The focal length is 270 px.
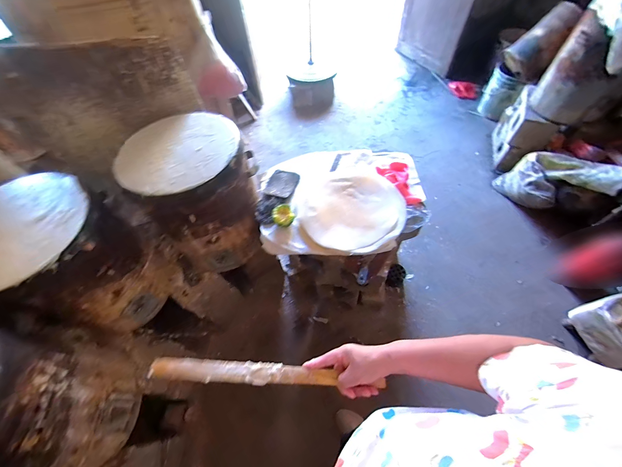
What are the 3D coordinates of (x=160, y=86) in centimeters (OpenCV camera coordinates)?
(-53.0, -52.0, 94.5)

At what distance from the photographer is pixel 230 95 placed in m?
2.026

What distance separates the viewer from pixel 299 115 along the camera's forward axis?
2.562 metres

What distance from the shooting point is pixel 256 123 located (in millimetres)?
2388

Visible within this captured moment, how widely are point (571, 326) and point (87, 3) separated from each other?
2880 mm

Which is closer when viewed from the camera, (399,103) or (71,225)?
(71,225)

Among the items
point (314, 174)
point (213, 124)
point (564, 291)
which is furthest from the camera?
point (564, 291)

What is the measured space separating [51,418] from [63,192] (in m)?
0.579

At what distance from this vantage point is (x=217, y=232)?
93.7cm

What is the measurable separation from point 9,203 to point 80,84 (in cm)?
45.0

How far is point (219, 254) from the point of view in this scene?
1045 mm

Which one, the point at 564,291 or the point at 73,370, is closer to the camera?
the point at 73,370

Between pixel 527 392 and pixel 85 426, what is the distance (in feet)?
3.271

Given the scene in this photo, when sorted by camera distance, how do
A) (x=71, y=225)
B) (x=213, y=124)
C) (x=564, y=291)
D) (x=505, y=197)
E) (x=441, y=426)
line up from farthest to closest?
1. (x=505, y=197)
2. (x=564, y=291)
3. (x=213, y=124)
4. (x=71, y=225)
5. (x=441, y=426)

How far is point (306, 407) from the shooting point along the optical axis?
3.719 feet

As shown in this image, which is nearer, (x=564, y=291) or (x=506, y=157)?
(x=564, y=291)

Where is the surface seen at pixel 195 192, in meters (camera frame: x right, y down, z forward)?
(-0.326, -0.115, 0.756)

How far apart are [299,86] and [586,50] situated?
1.902m

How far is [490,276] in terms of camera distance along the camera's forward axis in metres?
1.446

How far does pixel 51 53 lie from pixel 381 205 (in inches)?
45.62

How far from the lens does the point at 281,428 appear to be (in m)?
1.143

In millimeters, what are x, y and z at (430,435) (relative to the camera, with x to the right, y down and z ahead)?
(133, 225, 299)

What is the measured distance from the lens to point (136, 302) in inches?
37.40
